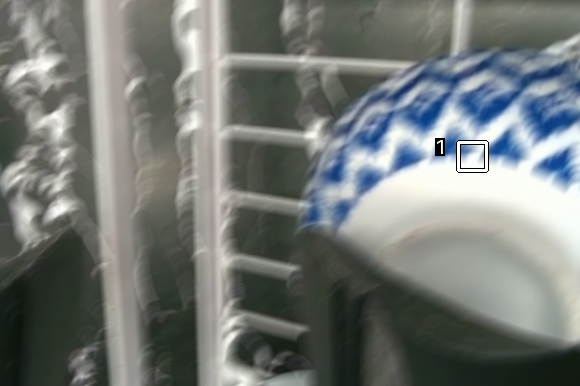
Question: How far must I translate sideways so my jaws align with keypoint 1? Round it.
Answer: 6 cm right

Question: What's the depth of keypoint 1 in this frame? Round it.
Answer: ~12 cm

